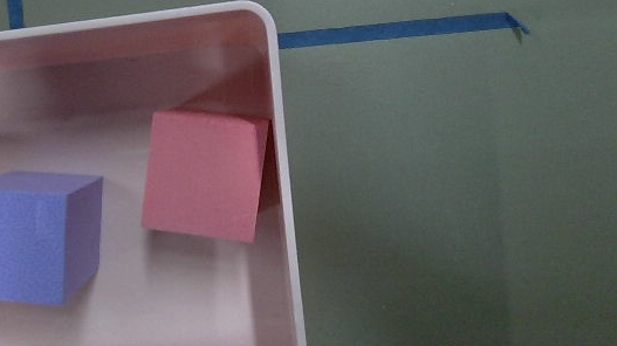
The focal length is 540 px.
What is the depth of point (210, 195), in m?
0.288
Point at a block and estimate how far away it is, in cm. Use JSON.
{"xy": [29, 226], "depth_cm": 29.4}
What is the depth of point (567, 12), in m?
0.327
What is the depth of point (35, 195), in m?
0.293
